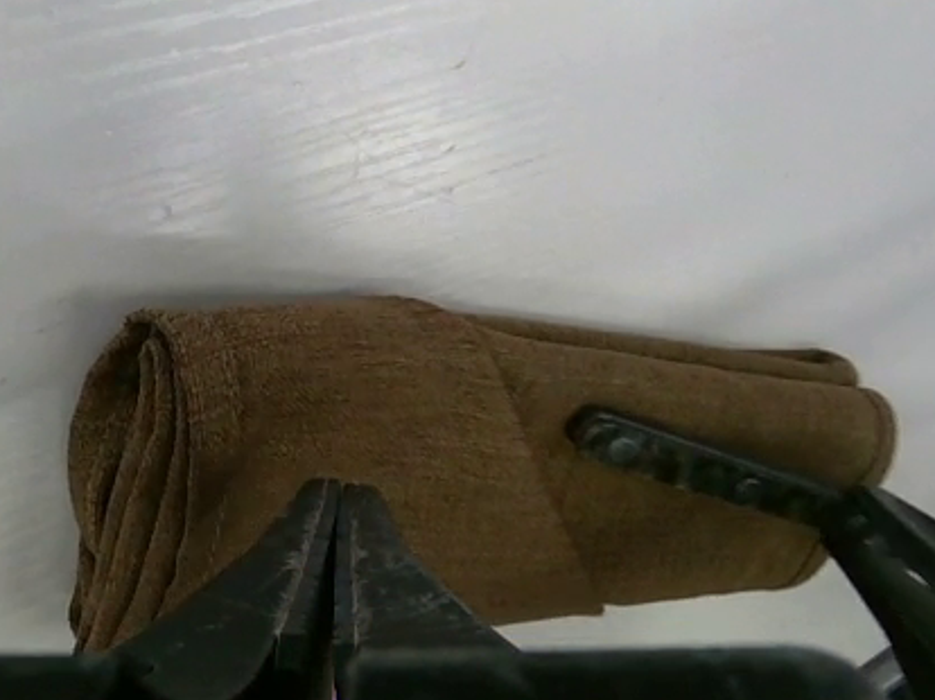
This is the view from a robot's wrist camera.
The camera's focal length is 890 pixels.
approach-axis distance from the fingertips to the cloth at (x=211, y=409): 2 cm
